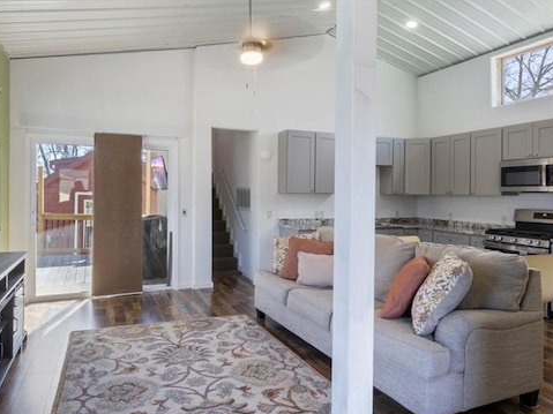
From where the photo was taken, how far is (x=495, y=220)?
226 inches

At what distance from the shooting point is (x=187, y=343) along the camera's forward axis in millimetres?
3473

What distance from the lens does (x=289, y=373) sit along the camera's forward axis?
2938 mm

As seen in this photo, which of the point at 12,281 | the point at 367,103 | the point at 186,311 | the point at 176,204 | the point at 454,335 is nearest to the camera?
the point at 367,103

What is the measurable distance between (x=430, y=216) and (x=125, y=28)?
18.0 ft

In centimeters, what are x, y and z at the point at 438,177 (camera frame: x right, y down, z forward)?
(251, -47, 630)

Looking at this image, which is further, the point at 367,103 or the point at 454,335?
the point at 454,335

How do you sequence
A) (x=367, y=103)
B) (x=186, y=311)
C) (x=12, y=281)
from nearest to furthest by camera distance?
1. (x=367, y=103)
2. (x=12, y=281)
3. (x=186, y=311)

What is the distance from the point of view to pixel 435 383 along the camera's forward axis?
2204 mm

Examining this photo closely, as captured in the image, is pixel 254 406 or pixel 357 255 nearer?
pixel 357 255

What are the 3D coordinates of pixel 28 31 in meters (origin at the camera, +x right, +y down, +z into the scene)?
(-2.53, -1.79, 3.84)

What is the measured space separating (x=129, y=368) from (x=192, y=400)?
0.72m

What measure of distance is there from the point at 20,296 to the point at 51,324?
868 mm

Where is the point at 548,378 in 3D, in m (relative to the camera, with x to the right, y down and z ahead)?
(1.98, 1.26, 3.00)

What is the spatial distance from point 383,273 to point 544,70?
12.8ft

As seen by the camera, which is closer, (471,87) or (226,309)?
(226,309)

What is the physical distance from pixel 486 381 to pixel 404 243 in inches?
47.1

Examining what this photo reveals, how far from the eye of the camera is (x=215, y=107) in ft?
18.4

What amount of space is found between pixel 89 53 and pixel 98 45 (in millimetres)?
334

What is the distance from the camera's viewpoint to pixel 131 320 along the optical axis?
4.10 m

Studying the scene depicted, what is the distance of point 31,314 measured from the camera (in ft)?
13.8

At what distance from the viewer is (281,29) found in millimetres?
5527

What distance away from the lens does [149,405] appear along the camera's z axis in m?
2.43
